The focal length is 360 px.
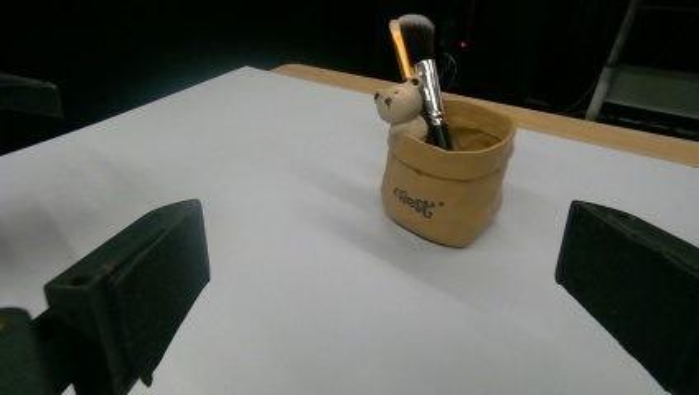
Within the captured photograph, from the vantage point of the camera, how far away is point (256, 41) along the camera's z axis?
119.0 cm

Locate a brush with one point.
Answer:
(427, 74)

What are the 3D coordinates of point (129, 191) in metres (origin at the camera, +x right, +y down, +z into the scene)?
(-0.206, -0.007, 0.336)

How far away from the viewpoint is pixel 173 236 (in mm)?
75

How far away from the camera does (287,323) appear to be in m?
0.209

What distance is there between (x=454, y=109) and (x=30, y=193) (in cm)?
40.0

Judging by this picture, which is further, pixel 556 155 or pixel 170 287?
pixel 556 155

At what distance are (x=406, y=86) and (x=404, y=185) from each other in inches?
2.44

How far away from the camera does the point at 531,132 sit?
1.182ft

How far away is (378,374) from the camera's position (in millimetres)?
181

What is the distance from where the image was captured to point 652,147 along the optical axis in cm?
36.1

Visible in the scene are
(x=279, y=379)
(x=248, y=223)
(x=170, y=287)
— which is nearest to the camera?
(x=170, y=287)

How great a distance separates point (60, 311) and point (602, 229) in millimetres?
99

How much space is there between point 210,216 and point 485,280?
0.216 m

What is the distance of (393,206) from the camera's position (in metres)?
0.256

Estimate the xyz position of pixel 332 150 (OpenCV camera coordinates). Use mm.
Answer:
(-16, -49, 367)

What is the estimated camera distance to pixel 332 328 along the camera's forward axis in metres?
0.204

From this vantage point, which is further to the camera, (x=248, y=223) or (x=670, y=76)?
(x=670, y=76)
